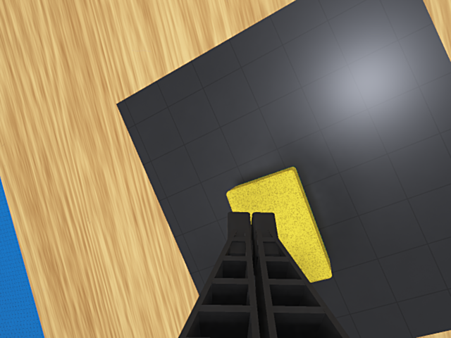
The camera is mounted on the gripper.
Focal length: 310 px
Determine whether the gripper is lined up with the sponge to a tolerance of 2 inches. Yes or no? No
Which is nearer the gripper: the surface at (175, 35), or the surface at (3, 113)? surface at (175, 35)
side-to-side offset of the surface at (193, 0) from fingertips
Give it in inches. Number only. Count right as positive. -1.8
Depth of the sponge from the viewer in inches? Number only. 10.9
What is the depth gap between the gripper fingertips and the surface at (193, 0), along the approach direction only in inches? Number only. 11.2
